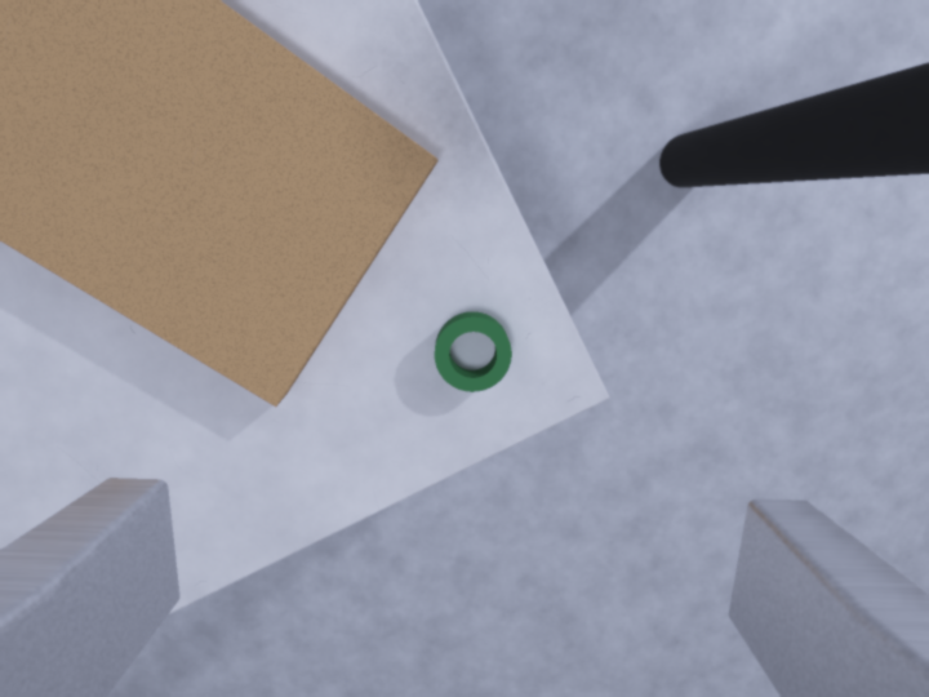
How far forward along the gripper's pointing direction does the roll of tape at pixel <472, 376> sit relative to the gripper's fingertips? Measure in m. Leave out the unit.
0.291
Shift the hand to face the box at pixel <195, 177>: how much over and up or down? Measure in m.
0.160 left, 0.067 up
Determine the lateral and vertical displacement of the end effector required to align it with pixel <114, 121> in the tool frame. Measure in m.
0.203 left, 0.097 up
